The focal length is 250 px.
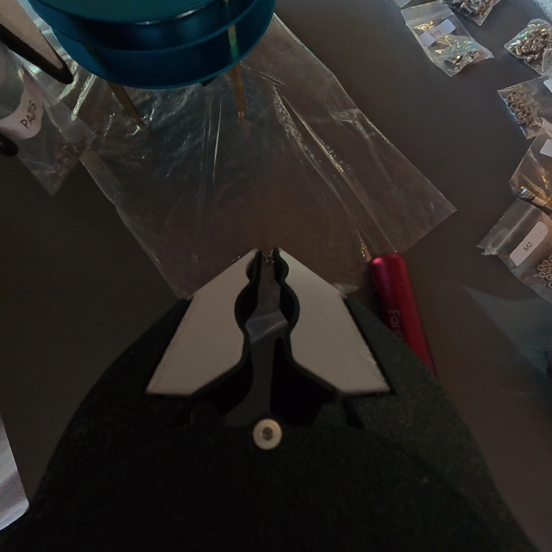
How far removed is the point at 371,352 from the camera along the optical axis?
0.074m

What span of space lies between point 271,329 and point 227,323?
0.068 m

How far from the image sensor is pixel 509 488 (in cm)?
13.7

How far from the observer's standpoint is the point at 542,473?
0.139 m

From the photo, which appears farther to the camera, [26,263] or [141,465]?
[26,263]

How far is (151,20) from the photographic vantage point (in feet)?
0.302

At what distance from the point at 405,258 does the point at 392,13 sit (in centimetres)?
18.6

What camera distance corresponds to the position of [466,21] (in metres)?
0.186

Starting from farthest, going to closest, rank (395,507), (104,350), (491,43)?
(491,43), (104,350), (395,507)

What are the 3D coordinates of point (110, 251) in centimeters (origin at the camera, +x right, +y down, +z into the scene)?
(-10.5, -1.6, 15.3)

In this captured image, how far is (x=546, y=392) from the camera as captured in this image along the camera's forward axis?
0.479 feet

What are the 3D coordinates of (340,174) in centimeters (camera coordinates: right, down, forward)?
(4.2, -6.7, 16.5)

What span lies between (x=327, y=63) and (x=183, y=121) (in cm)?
11.1

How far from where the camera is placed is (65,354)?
14.3 cm

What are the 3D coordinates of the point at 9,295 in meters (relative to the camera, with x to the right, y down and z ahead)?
(-0.163, 0.012, 0.147)

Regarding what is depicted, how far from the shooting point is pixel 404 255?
158mm

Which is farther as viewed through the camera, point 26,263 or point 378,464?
point 26,263

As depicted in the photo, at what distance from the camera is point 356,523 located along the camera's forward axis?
1.60 inches

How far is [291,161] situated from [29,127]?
0.129 meters

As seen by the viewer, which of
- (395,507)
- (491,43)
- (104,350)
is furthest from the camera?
(491,43)

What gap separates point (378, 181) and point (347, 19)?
0.130 meters

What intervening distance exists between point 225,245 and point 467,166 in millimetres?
169

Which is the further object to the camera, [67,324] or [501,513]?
[67,324]
